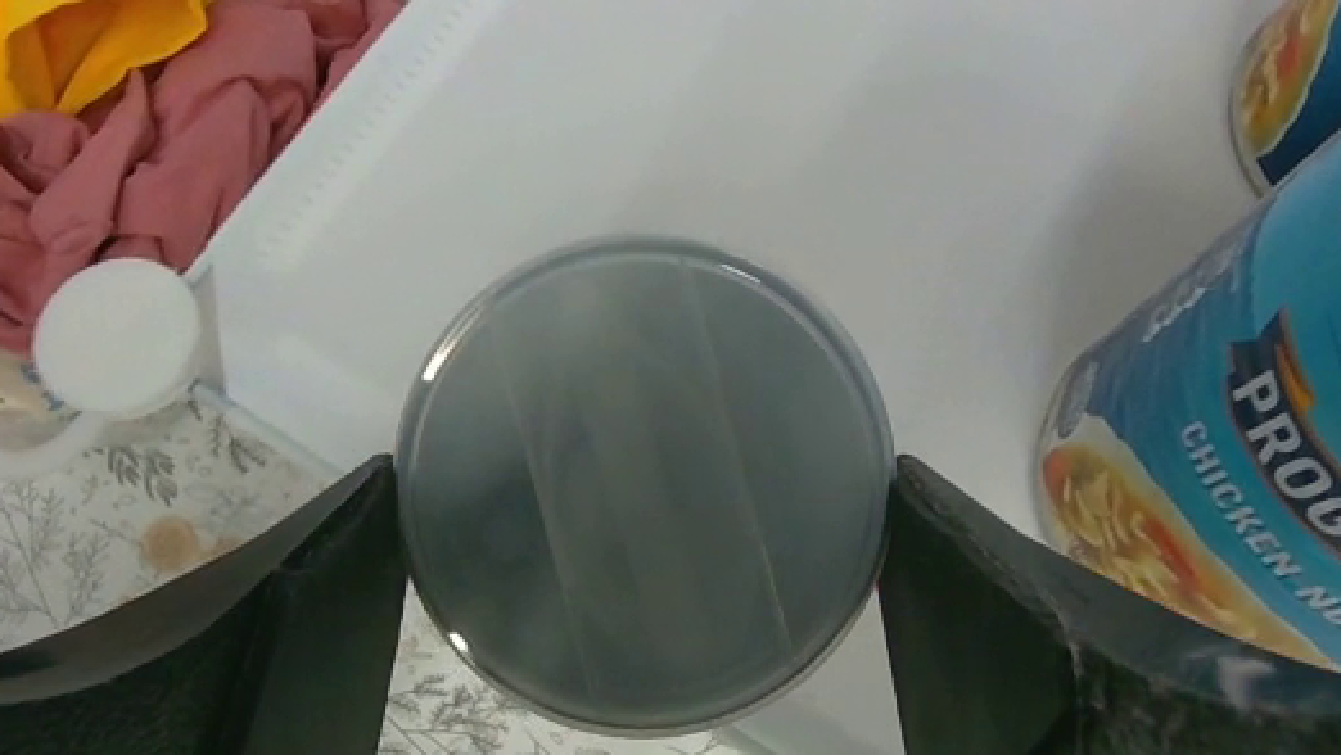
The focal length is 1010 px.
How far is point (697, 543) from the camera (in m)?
0.131
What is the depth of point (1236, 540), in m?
0.151
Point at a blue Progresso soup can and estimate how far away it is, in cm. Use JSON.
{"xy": [1252, 463], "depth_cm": 14.2}
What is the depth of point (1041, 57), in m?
0.250
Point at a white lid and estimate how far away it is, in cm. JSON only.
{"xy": [116, 335], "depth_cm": 21.5}
